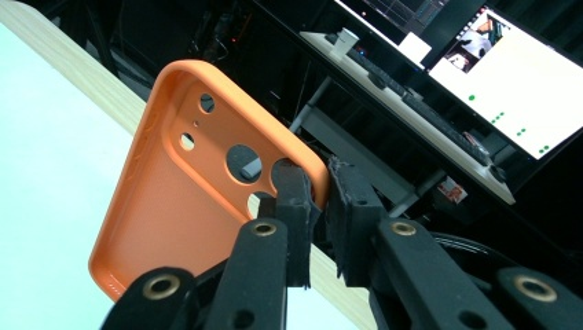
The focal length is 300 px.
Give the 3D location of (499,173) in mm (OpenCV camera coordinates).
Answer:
(811, 38, 1151)

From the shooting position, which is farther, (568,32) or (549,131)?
(568,32)

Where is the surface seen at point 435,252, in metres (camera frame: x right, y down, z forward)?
(0.030, 0.018, 0.061)

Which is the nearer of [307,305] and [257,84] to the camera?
[307,305]

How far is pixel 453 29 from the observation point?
1.29 meters

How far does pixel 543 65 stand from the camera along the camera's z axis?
117.1 cm

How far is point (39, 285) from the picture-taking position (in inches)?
9.40

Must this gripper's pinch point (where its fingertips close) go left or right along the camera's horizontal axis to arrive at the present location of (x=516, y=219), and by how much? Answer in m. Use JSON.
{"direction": "right", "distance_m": 0.703}

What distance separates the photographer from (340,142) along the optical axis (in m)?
1.68

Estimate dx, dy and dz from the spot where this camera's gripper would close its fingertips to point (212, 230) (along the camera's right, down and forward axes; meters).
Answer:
(-0.044, 0.023, 0.020)

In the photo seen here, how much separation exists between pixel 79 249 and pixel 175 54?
1506 millimetres

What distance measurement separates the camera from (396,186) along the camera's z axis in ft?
5.40

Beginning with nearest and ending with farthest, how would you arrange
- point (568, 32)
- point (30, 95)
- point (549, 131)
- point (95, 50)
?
point (30, 95)
point (549, 131)
point (95, 50)
point (568, 32)

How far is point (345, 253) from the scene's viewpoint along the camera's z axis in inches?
3.11

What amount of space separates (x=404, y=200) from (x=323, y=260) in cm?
128.9

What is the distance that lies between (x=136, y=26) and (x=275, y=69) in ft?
2.56

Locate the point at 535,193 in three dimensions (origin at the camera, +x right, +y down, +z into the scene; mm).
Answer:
(874, 104, 1058)

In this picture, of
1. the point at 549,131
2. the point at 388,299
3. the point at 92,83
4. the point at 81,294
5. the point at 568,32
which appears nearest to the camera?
the point at 388,299

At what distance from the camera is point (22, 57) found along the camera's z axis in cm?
40.1

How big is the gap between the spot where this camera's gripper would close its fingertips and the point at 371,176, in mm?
1633

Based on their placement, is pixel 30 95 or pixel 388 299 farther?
pixel 30 95

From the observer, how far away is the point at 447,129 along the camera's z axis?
126.4 centimetres

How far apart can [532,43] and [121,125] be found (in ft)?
4.86

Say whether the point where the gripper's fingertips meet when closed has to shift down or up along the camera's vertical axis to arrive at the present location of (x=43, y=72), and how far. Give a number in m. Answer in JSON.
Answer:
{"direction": "up", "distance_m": 0.131}

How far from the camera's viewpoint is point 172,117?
0.373 feet

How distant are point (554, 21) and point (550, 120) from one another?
735 millimetres

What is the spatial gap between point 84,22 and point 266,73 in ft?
3.15
